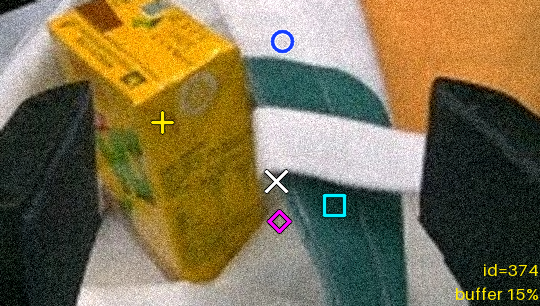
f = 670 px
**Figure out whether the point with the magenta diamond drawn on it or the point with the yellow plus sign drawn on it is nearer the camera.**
the point with the yellow plus sign drawn on it

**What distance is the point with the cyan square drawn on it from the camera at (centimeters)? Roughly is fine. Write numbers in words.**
nineteen centimetres

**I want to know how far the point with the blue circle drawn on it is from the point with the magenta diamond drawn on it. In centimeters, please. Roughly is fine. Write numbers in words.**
seven centimetres

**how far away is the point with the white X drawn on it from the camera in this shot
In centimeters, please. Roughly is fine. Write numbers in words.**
nineteen centimetres

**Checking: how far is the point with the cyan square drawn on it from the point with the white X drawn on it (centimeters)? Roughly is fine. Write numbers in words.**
two centimetres

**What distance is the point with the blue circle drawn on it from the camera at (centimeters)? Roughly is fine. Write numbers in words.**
twenty-four centimetres

